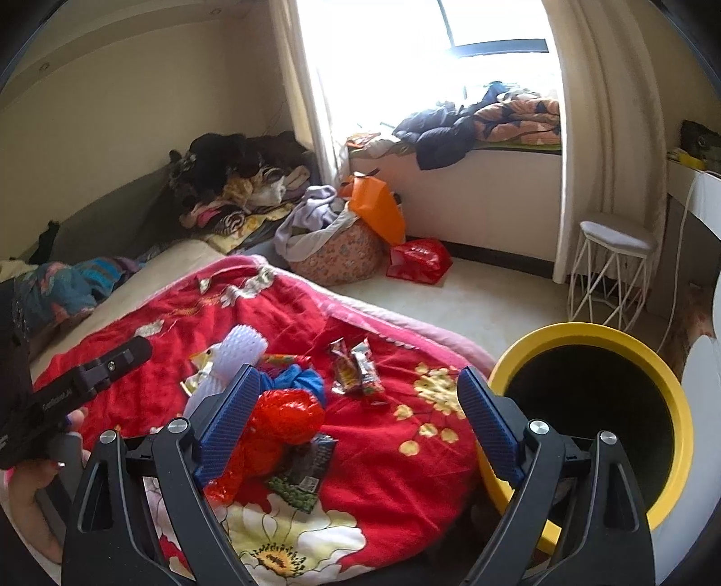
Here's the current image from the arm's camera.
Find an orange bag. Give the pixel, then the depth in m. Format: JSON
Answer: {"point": [379, 208], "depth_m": 1.43}
